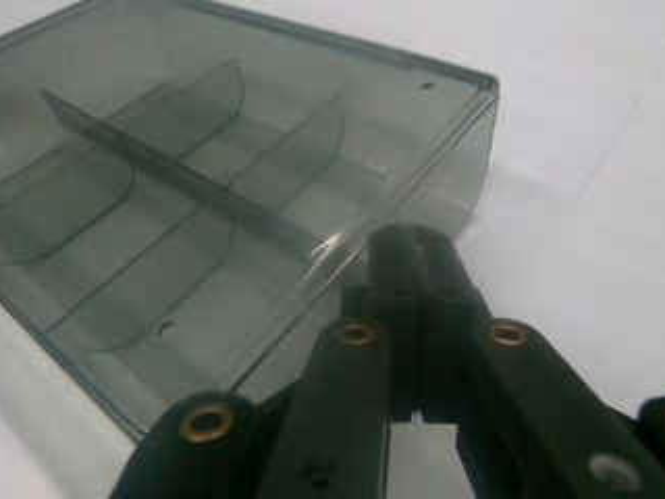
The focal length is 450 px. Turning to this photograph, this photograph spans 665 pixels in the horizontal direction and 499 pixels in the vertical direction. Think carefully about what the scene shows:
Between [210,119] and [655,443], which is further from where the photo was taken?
[210,119]

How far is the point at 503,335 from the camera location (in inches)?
2.81

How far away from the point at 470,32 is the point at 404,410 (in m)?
0.225

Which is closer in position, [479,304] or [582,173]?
[479,304]

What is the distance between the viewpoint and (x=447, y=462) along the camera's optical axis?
0.347ft

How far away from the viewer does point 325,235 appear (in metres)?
0.156

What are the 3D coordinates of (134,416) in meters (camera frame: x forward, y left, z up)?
(0.122, 0.051, -0.044)

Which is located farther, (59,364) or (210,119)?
(210,119)

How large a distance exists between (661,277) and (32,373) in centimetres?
19.2

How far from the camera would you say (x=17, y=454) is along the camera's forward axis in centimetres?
12.7

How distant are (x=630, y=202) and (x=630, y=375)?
0.219 ft

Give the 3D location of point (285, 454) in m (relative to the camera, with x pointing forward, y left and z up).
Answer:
(0.051, 0.005, -0.023)

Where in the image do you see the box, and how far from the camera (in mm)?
[188,208], 178 mm

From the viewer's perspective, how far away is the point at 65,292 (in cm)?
16.0

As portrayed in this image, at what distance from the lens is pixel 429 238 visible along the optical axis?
0.333ft

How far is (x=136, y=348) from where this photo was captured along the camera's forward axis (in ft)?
0.461

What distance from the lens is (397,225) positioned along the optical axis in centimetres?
11.2

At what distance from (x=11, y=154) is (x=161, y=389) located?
0.160 meters
